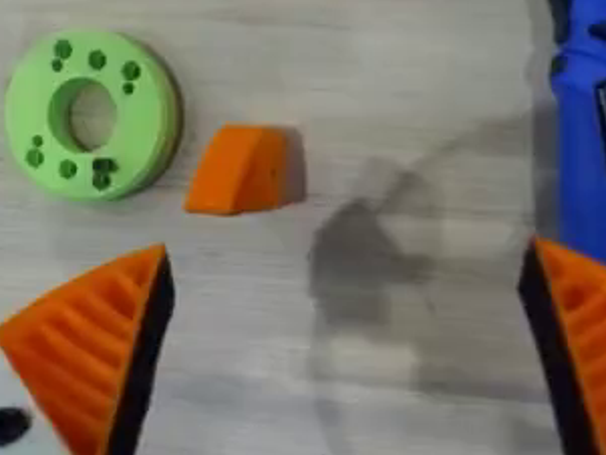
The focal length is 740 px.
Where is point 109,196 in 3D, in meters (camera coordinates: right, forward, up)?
(-0.098, 0.378, 0.016)

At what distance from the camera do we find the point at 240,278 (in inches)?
15.16

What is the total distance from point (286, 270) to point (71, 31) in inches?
6.37

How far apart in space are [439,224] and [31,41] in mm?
238

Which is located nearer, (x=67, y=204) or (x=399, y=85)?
(x=399, y=85)

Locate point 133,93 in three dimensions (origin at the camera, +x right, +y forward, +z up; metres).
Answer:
(-0.084, 0.369, 0.067)

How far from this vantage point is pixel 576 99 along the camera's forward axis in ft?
1.021

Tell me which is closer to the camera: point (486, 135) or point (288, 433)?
point (486, 135)

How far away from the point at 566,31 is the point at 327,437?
230 mm

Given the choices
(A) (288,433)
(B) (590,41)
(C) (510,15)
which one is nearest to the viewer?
(B) (590,41)

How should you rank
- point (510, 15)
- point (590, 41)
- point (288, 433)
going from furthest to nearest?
point (288, 433)
point (510, 15)
point (590, 41)

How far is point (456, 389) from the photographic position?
366mm

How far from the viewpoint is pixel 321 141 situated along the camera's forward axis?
37.2 cm

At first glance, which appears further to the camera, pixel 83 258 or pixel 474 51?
pixel 83 258

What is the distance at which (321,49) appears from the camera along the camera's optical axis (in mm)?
370

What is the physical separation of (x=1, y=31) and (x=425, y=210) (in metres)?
0.247

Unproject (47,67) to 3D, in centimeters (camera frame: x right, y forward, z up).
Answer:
(-12.9, 37.8, 8.1)

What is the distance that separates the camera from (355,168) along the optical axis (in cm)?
37.0

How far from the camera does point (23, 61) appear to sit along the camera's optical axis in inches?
15.00

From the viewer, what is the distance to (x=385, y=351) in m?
0.372

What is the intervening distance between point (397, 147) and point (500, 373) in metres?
0.123

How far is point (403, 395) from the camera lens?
14.63 inches

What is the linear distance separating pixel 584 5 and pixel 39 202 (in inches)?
11.48
